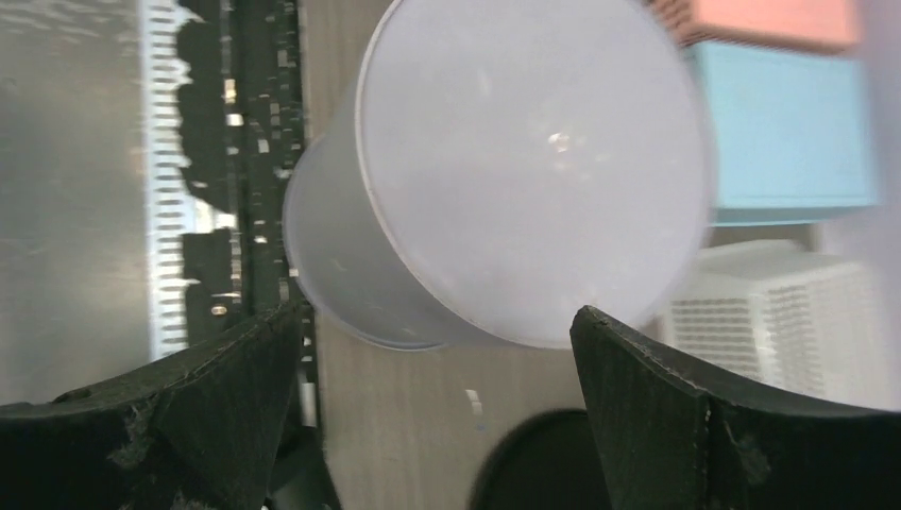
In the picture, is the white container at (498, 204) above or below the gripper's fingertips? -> above
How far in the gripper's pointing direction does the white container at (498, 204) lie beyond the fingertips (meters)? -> 0.063 meters
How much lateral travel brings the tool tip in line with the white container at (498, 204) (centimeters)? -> right 2.6 centimeters
